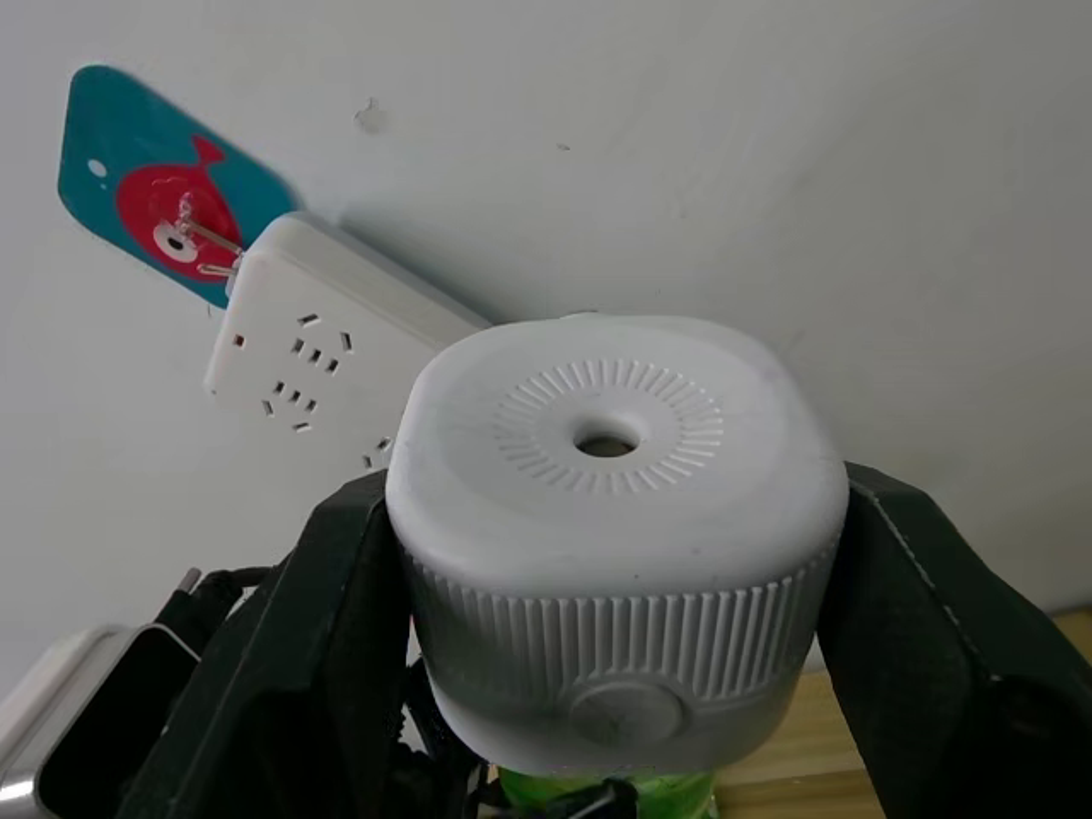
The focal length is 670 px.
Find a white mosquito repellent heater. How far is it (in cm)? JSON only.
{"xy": [616, 490], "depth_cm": 7.8}
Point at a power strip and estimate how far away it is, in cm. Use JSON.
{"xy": [331, 331], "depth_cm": 21.3}
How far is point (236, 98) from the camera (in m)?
0.199
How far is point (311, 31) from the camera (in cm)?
18.3
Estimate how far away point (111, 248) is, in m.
0.245
